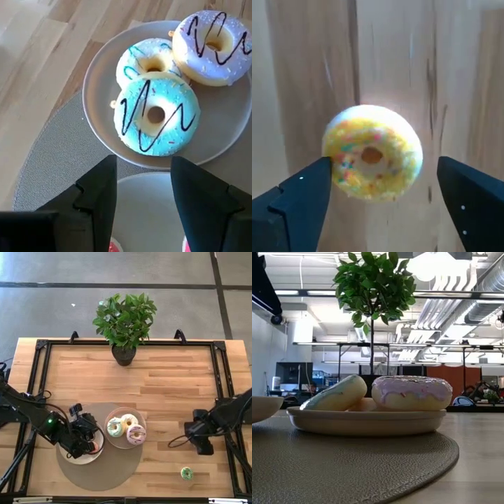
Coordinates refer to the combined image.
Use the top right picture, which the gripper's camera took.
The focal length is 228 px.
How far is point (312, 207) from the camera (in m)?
0.078
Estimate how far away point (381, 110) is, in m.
0.112
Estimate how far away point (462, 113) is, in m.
0.117
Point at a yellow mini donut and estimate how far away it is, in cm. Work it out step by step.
Position in the image: (372, 161)
Edges: (335, 116), (407, 188)
Apparent size = √((407 - 335)² + (188 - 116)²) = 102 px
Physical size ≈ 5.0 cm
Distance = focal length · physical size / apparent size = 228 · 5.0 / 102 = 11.2 cm
